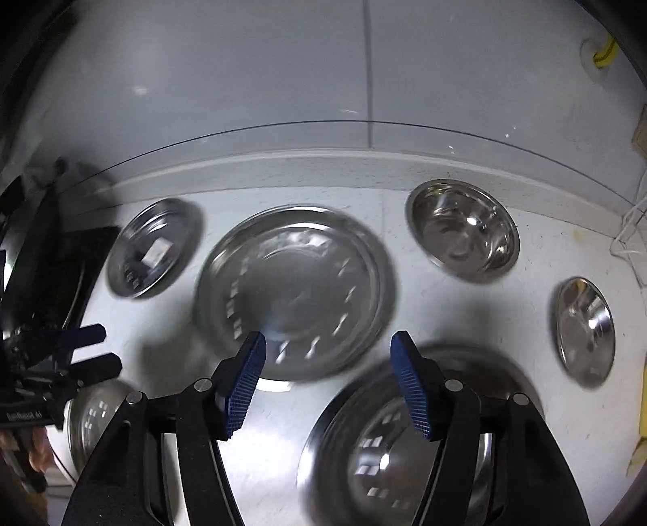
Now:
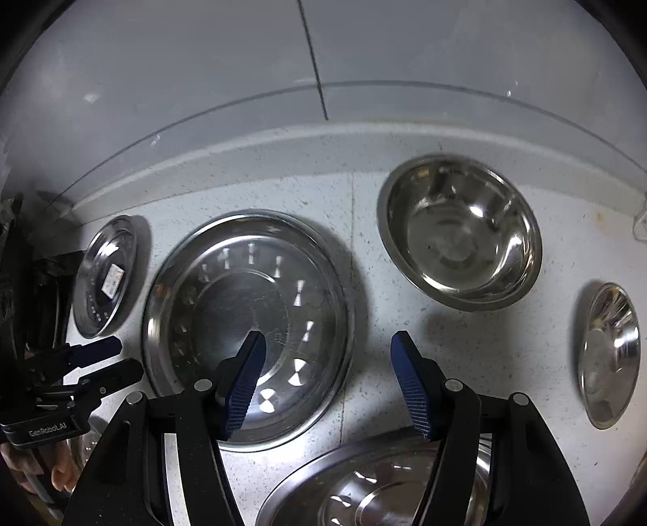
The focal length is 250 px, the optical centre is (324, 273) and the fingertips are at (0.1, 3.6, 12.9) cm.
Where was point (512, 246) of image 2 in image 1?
[497, 241]
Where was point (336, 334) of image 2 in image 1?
[372, 297]
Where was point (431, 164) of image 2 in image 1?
[441, 186]
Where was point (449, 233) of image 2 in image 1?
[453, 236]
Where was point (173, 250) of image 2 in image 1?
[232, 229]
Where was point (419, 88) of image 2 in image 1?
[439, 131]
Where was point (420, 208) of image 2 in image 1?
[433, 216]
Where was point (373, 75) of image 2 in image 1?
[408, 118]
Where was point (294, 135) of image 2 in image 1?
[343, 154]
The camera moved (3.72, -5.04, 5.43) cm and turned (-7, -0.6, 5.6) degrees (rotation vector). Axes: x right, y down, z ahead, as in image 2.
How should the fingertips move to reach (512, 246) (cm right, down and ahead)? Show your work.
In image 1: (497, 241)
Lens distortion: too large to triangulate
Depth by eye ≈ 15.5 cm
Right of the camera ≈ 14.7 cm
Down from the camera ≈ -2.1 cm
From the fingertips = (right, down, depth) − fingertips = (14.7, -2.1, 15.5) − (0.1, 3.6, 12.9) = (14.6, -5.7, 2.6) cm
Between the fingers? no
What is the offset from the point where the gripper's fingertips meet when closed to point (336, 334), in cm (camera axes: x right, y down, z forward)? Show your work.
In image 1: (372, 297)
Lens distortion: small
With the camera's turn undone = (372, 297) rotated by (7, 0.6, -5.6) degrees = (375, 262)
Parallax in y = 262 − 334 = -72 px
Pixels from centre = 262 − 273 = -11 px
Depth = (focal length × move down − pixels from centre × move ahead) / parallax = (250 × (-5.04) − (-11) × 5.43) / (-72) = (-1260 − (-59.73)) / (-72) = -1200.27 / (-72) = 16.7 cm
Right of the camera = (x − centre x) × depth / focal length = (336 − 324) × 16.7 / 250 = 0.8 cm
Down from the camera = (y − centre y) × depth / focal length = (334 − 273) × 16.7 / 250 = 4.1 cm
From the fingertips = (right, down, depth) − fingertips = (0.8, 4.1, 16.7) − (0.1, 3.6, 12.9) = (0.7, 0.5, 3.8) cm
Between the fingers? no
